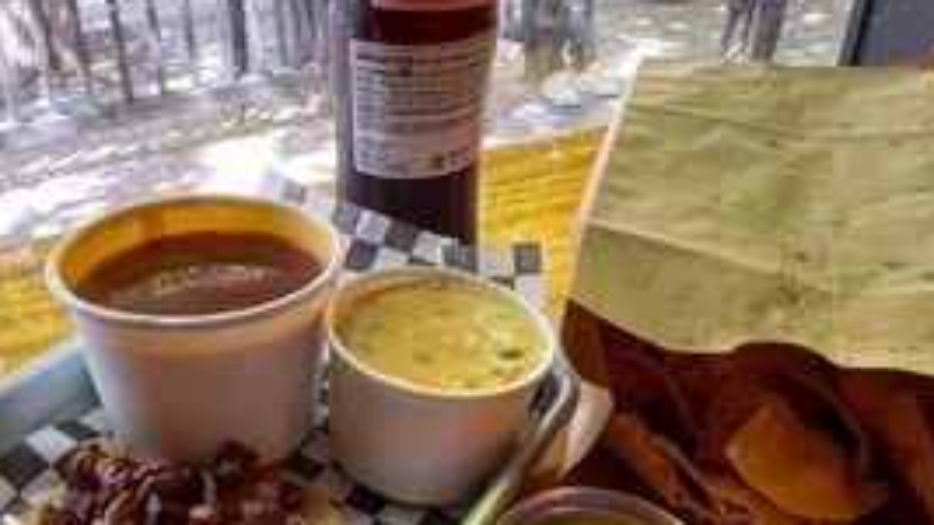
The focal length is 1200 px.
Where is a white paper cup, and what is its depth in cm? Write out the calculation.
Location: (208, 351)
Opposite edges: (89, 222), (302, 439)
Apparent size = sqrt((302 - 89)^2 + (439 - 222)^2) = 304 px
True size ≈ 9.4 cm
Distance = focal length * true size / apparent size = 1200 * 9.4 / 304 = 37.1 cm
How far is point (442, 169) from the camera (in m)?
0.46
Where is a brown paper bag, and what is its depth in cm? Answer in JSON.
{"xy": [820, 320], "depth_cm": 35.8}
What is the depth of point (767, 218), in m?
0.39
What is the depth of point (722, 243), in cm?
37.9
